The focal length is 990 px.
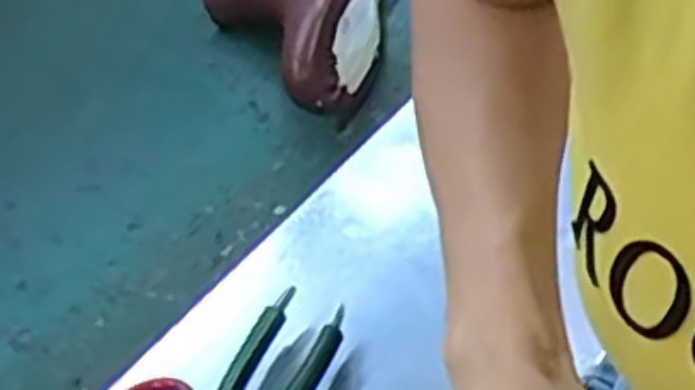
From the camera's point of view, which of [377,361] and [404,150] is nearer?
[377,361]

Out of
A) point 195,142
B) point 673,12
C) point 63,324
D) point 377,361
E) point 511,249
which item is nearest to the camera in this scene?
point 673,12

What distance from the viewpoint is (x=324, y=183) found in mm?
687

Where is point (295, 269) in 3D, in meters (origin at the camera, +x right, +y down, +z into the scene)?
(-0.032, 0.047, 0.634)

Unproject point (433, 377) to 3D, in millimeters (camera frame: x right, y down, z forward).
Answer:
(50, 105, 569)

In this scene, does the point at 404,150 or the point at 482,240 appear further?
the point at 404,150

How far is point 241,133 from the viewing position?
78.6cm

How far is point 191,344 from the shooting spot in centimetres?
60.6

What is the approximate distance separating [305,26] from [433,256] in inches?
7.91

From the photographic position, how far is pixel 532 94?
0.407m

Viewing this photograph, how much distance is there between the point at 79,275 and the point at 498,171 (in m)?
0.393

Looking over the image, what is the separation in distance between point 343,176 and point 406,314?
4.79 inches

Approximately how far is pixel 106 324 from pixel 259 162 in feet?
0.545

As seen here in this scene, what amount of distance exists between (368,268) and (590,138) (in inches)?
15.71

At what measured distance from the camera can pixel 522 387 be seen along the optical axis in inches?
13.42

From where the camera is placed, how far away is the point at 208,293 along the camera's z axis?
2.043ft

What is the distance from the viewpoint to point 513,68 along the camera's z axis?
0.411 meters

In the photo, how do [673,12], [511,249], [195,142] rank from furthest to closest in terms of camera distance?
[195,142], [511,249], [673,12]

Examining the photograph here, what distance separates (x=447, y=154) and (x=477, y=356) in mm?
92

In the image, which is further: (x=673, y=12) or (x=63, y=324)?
(x=63, y=324)

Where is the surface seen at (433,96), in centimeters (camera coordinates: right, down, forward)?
(3.7, -4.2, 42.8)

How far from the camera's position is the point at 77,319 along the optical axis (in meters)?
0.677

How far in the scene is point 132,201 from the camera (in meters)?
0.744
